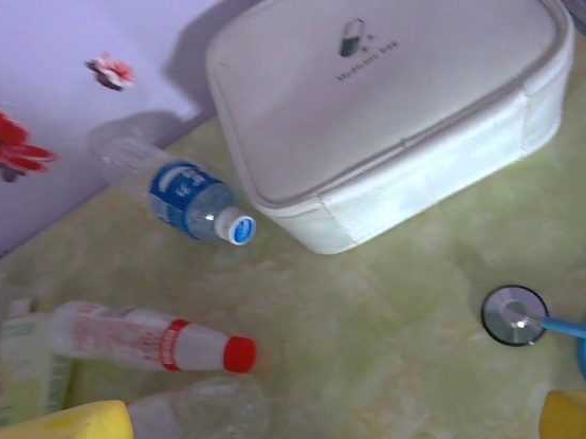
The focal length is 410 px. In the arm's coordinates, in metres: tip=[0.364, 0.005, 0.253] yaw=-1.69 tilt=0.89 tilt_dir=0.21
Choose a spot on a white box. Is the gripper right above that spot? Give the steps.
White box: pixel (364, 110)
Going straight down, the gripper lands at: (457, 419)
Gap right in the image ≈ -0.027 m
Gap up in the image ≈ 0.210 m
Image right, in the arm's axes = (cos(yaw), sin(yaw)) = (cos(-1.69), sin(-1.69)) = (-0.119, -0.993)
Image up, in the arm's axes = (-sin(yaw), cos(yaw)) = (0.993, -0.119)
Move = gap right · image right + gap up · image up = -0.027 · (-0.119, -0.993) + 0.210 · (0.993, -0.119) = (0.212, 0.002) m
New position = tip + move = (0.364, 0.005) + (0.212, 0.002) = (0.576, 0.007) m
Distance to move = √(0.212² + 0.002²) = 0.212 m
Lined up (within 0.02 m)? 0.212 ≥ 0.02, so no
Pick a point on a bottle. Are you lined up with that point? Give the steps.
Bottle: pixel (190, 200)
Going straight down, the gripper lands at: (457, 419)
Gap right in the image ≈ -0.204 m
Gap up in the image ≈ 0.191 m
Image right, in the arm's axes = (cos(yaw), sin(yaw)) = (cos(-1.69), sin(-1.69)) = (-0.119, -0.993)
Image up, in the arm's axes = (-sin(yaw), cos(yaw)) = (0.993, -0.119)
Move = gap right · image right + gap up · image up = -0.204 · (-0.119, -0.993) + 0.191 · (0.993, -0.119) = (0.214, 0.180) m
New position = tip + move = (0.364, 0.005) + (0.214, 0.180) = (0.578, 0.185) m
Distance to move = √(0.214² + 0.180²) = 0.280 m
Lined up (within 0.02 m)? 0.280 ≥ 0.02, so no
